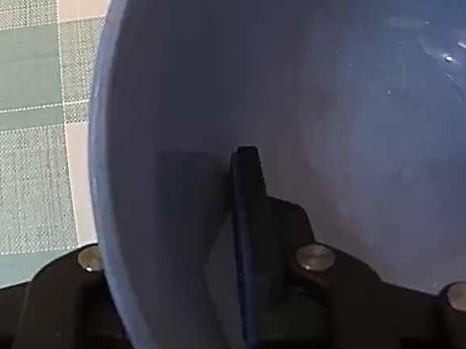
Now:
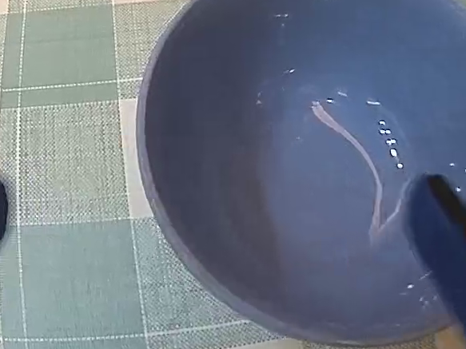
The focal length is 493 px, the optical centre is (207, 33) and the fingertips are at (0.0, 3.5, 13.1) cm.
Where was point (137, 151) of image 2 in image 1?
[88, 171]
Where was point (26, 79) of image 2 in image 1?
out of view
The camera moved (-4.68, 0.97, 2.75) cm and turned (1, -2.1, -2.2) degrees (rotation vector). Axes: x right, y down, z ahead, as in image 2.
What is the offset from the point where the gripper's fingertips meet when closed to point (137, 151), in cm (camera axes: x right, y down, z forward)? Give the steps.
In image 1: (88, 171)
Lens distortion: too large to triangulate
Estimated depth ≈ 23.1 cm
Right of the camera ≈ -3.4 cm
Down from the camera ≈ 5.7 cm
From the fingertips = (right, down, depth) − fingertips = (-3.4, 5.7, 23.1) − (0.0, 3.5, 13.1) = (-3.4, 2.2, 10.0) cm
Would the fingertips close on that exact spot? no
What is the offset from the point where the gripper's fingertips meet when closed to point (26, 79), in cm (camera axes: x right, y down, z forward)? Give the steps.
In image 1: out of view, so can't triangulate
Estimated depth ≈ 34.4 cm
Right of the camera ≈ -13.3 cm
Down from the camera ≈ 3.4 cm
From the fingertips = (right, down, depth) − fingertips = (-13.3, 3.4, 34.4) − (0.0, 3.5, 13.1) = (-13.3, -0.1, 21.3) cm
Would the fingertips close on that exact spot? no
